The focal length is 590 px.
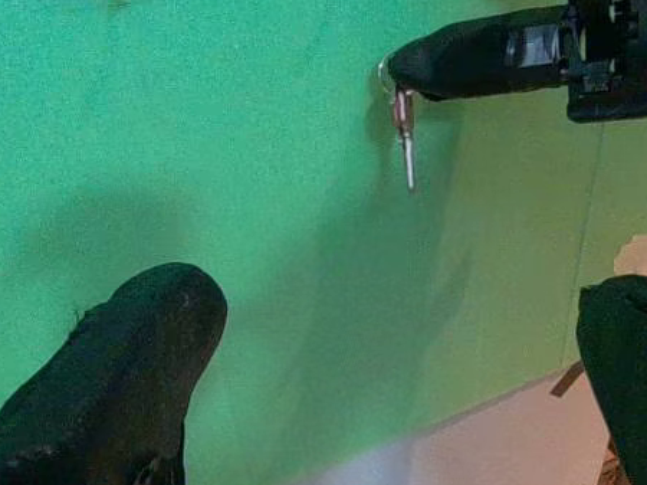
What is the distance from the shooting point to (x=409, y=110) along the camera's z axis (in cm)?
27.6

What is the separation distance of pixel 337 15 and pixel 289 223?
98 millimetres

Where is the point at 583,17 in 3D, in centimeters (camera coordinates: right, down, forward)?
(9.1, -7.8, 20.2)

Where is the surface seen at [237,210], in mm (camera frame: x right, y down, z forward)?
(-40, -15, 275)

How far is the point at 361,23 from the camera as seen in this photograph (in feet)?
0.846

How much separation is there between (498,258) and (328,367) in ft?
0.413

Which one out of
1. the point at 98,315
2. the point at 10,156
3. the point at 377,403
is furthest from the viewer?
the point at 377,403

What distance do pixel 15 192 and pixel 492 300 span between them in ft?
0.928

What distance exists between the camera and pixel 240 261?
28.8cm

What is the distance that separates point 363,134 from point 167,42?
0.098m

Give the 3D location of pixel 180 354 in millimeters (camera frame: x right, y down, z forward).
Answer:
(-20, 16, 84)

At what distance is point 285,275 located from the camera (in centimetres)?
30.3

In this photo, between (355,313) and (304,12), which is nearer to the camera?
(304,12)

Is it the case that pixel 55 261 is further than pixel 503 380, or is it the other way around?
pixel 503 380

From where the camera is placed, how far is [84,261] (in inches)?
10.04

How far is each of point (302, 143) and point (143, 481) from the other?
21.4cm

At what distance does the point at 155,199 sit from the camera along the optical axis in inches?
10.09

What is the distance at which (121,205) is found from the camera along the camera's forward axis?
0.251 m

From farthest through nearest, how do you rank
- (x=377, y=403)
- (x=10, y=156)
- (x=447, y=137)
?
(x=377, y=403)
(x=447, y=137)
(x=10, y=156)

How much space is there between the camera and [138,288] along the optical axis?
0.284 ft

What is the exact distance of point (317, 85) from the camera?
26.2 centimetres

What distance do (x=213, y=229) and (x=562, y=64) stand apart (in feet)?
0.535

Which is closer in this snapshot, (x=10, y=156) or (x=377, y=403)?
(x=10, y=156)
